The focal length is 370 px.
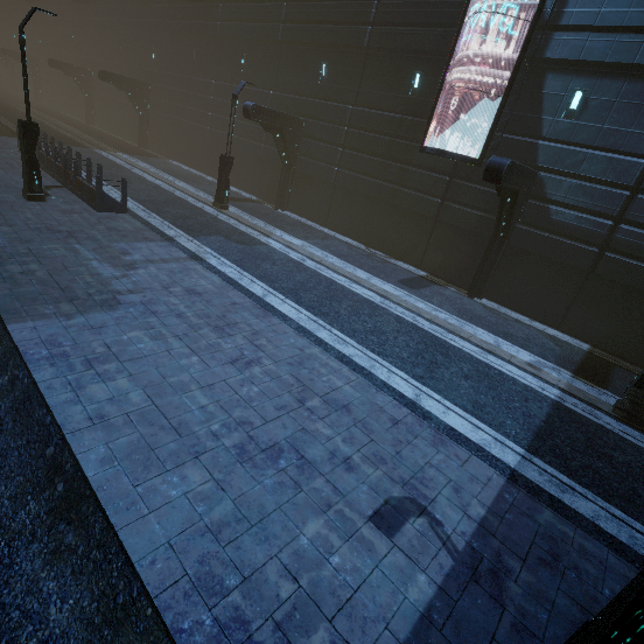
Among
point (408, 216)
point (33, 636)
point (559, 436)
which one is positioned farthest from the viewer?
point (408, 216)

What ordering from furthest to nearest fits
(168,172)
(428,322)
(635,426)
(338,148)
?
(168,172), (338,148), (428,322), (635,426)

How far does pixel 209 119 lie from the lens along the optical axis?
25.2 m

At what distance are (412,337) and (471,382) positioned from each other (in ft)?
6.61

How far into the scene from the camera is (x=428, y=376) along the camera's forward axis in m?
8.57

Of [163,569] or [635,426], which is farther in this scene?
[635,426]

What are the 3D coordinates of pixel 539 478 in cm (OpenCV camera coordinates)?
(368, 265, 638)

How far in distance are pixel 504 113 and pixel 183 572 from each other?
54.0 ft

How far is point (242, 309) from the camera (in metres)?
9.29

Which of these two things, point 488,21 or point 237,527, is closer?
point 237,527

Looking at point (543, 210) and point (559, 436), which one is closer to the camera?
point (559, 436)

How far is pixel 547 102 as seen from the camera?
12824 mm

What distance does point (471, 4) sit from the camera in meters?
13.6

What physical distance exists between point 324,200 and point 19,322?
52.2ft

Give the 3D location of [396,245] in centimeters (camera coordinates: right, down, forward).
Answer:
(351, -365, 1770)

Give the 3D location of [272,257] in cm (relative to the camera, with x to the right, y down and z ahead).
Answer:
(-181, -237, 1355)

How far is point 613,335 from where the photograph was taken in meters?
12.8

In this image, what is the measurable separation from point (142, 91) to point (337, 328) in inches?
1201

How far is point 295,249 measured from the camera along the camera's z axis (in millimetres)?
15141

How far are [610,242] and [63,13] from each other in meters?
53.5

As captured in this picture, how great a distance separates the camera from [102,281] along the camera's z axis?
29.0 feet

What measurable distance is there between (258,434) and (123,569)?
2.30 metres

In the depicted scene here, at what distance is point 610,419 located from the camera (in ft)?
29.0
